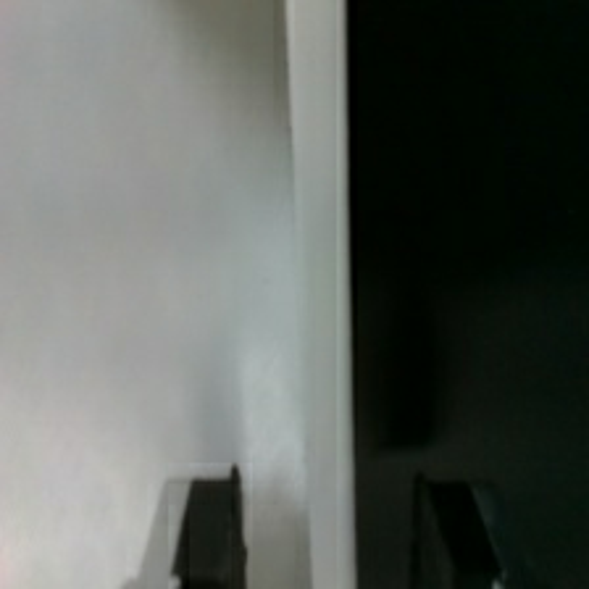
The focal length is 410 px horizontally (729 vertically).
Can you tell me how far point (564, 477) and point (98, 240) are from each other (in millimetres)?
110

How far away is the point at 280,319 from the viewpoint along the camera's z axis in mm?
88

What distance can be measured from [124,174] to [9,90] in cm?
2.2

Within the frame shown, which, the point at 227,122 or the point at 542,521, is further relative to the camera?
the point at 542,521

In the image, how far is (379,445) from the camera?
0.096 meters

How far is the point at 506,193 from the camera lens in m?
0.085

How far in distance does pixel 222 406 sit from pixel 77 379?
0.031 metres

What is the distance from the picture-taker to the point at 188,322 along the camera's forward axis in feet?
0.287

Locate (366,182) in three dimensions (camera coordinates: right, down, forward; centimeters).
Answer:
(1.4, -1.2, 8.3)

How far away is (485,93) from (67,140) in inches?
3.17

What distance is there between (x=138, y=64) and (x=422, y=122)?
0.054 m

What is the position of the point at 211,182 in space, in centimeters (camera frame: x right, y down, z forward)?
(-1.7, -1.2, 8.2)

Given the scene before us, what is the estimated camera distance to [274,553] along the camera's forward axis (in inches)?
3.93

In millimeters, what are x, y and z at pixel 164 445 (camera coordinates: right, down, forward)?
(-30, 20, 93)

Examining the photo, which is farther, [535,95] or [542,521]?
[542,521]

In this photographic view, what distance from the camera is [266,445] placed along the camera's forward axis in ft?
0.308

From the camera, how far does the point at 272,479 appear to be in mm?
96

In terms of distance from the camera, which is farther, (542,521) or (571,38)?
(542,521)

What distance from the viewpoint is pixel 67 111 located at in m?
0.078

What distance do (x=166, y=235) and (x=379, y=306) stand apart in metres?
0.045

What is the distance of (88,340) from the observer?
0.087 metres
